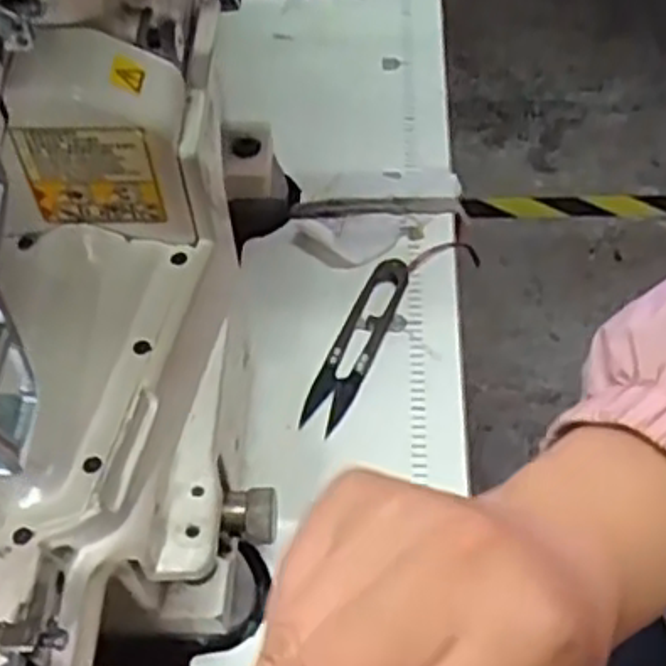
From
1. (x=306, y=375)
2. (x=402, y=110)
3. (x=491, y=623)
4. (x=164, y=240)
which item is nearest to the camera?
(x=491, y=623)

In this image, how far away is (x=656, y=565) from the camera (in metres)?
0.27

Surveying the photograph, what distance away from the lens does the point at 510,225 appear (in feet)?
5.83

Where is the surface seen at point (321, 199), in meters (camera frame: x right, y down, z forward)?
(-0.006, -0.074, 0.525)

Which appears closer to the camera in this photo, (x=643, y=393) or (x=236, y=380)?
(x=643, y=393)

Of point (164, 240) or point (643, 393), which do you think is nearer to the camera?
point (643, 393)

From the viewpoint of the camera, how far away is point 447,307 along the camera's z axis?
1.540 feet

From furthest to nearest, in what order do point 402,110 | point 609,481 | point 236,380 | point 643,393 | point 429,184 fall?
point 402,110 → point 429,184 → point 236,380 → point 643,393 → point 609,481

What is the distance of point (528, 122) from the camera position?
2015 millimetres

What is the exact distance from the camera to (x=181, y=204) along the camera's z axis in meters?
0.33

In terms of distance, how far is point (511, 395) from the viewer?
1430 millimetres

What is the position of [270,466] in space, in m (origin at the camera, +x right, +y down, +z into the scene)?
(-0.028, 0.060, 0.423)

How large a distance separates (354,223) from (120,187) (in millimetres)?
215

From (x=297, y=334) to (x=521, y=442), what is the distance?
0.94 meters

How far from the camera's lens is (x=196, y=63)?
320 mm

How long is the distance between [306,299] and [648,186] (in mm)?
1533

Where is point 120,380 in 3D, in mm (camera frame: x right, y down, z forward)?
(-69, 15, 308)

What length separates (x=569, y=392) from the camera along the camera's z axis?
4.771 ft

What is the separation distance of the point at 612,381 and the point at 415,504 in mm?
127

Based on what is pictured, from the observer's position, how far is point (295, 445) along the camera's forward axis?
0.43m

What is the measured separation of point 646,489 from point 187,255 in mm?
174

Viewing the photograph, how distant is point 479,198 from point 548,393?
1.792 ft

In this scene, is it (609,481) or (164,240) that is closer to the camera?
(609,481)
